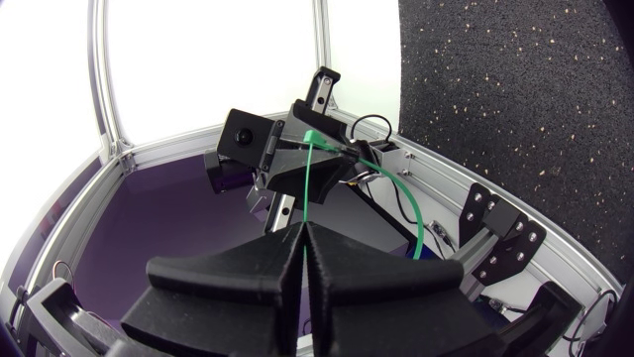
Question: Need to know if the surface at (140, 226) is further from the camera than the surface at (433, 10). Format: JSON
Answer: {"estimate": true}

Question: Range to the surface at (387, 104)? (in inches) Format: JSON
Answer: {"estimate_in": 19.9}

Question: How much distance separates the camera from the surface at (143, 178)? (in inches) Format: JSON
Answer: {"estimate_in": 95.8}

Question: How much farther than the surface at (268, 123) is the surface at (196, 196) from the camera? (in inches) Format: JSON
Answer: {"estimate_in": 84.9}

